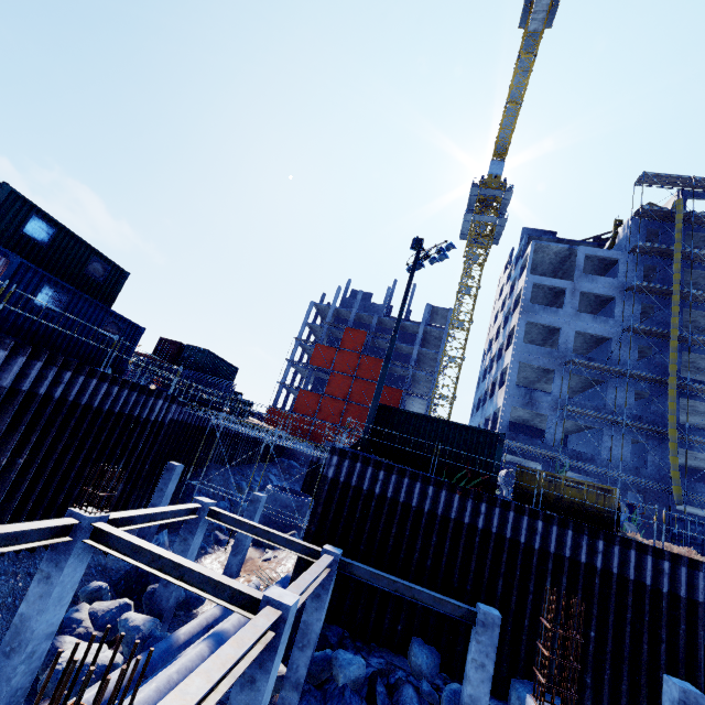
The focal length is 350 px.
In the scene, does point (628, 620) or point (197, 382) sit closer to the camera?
point (628, 620)

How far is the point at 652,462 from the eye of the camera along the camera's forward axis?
26625 mm

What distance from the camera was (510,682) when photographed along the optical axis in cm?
1165

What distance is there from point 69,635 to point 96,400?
7.01 m

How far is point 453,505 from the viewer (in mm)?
13531

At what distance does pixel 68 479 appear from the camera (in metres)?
12.3

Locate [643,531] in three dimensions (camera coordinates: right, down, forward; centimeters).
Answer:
(2004, 1231, 2425)

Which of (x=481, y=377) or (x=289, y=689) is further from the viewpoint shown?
(x=481, y=377)

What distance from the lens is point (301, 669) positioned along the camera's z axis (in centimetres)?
1050

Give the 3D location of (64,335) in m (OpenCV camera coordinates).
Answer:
(-11.06, -0.66, 13.53)

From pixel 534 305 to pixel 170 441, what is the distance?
103ft

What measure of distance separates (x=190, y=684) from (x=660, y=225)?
4477 cm

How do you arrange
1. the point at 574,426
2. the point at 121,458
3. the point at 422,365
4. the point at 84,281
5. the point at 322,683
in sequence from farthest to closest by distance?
the point at 422,365
the point at 574,426
the point at 84,281
the point at 121,458
the point at 322,683

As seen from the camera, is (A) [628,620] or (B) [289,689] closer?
(B) [289,689]

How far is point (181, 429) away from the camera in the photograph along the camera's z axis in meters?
23.7

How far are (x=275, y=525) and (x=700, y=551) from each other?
984 inches

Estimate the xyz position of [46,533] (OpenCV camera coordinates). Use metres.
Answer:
(-6.35, 3.76, 7.32)

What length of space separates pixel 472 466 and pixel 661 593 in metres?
6.91

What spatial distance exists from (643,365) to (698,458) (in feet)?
28.0

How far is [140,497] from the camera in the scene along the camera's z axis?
21.5 metres

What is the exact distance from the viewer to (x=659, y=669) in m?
11.1

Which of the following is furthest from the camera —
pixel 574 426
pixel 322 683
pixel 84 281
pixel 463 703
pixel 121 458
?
pixel 574 426

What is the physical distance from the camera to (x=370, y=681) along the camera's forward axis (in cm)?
1081
